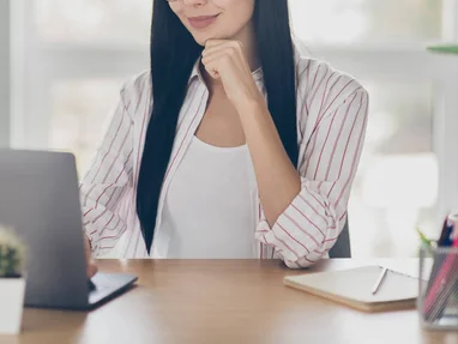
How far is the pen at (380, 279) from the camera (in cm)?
148.4
